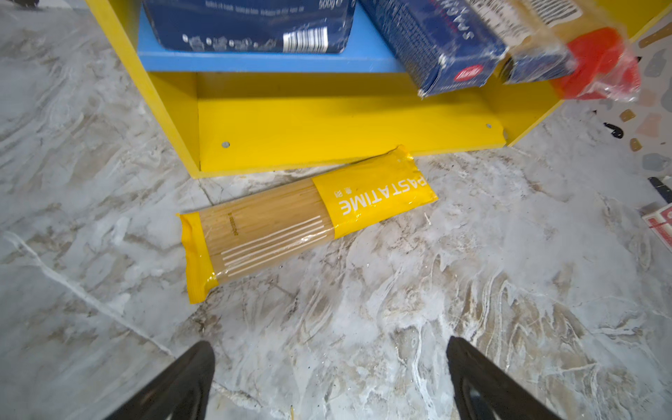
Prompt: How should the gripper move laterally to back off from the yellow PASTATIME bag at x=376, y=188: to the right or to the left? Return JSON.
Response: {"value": "left"}

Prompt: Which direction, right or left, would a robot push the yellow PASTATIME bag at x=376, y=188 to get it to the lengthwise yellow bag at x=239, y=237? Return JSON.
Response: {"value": "left"}

